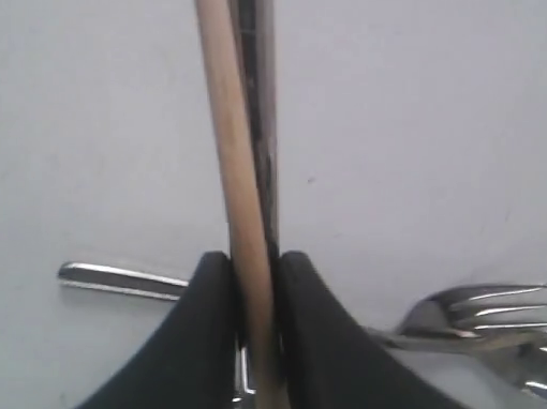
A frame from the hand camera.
(1) What depth does the camera see point (102, 169) at, in millimeters? A rough figure will do. Just the number.
Solution: 172
(2) Taking point (290, 66) as the reference, how far behind it is point (32, 396) in depth, in millimeters? A rough figure will do. Just the number.
Solution: 27
(3) Between point (38, 18) and point (32, 396), how far is it, in millimeters? A rough figure will do. Just the number.
Solution: 134
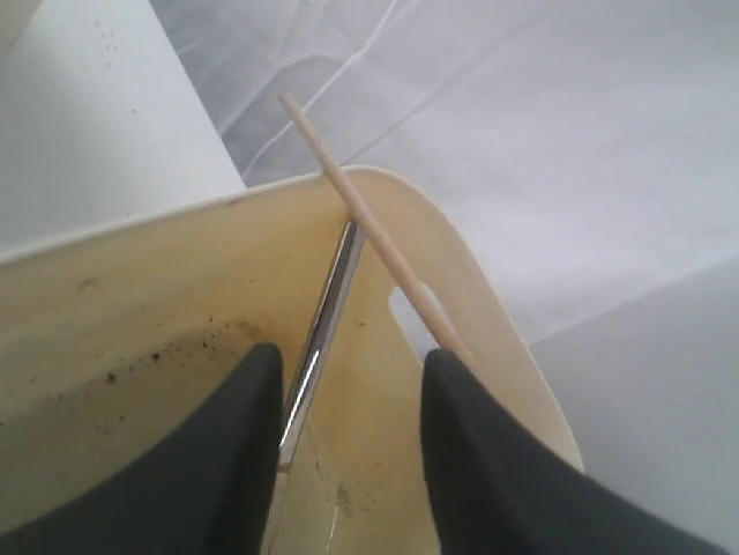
(4) What depth does the camera see point (641, 496) at, in millimeters? A rough figure will do. Just the number.
Solution: 324
(5) Taking point (396, 532) as the reference, how far behind it is point (88, 158) in depth, in millimeters? A rough figure will do. Just the number.
Solution: 54
(6) Between point (396, 532) and point (266, 162), how far is it, in millimeters? A rough figure will do. Just the number.
Solution: 348
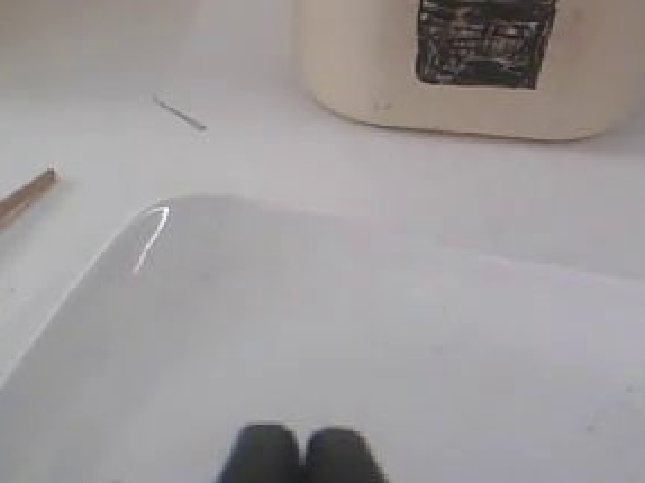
(7) What depth does the camera see point (553, 14) at, in millimeters? A rough figure will do. Just the number.
Solution: 404
(8) Between point (133, 117) and point (571, 34), how far is it, in millimeters? A rough figure will do. Just the number.
Solution: 182
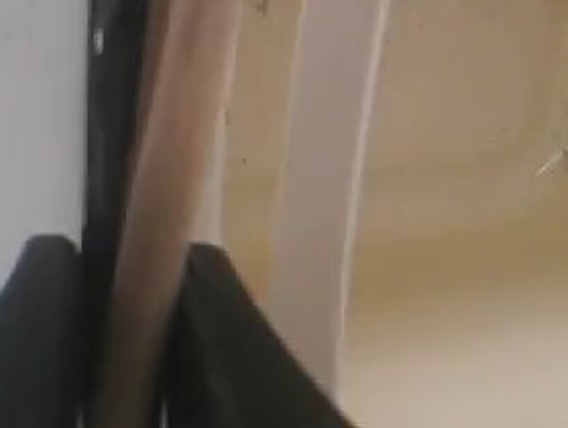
(9) What depth does the camera see point (485, 131) at, in millimeters? A rough figure will do. Just the number.
Solution: 398
(10) Between point (534, 416) and point (532, 233), how far is it, in millimeters? A rough figure will do. Just the number.
Solution: 123
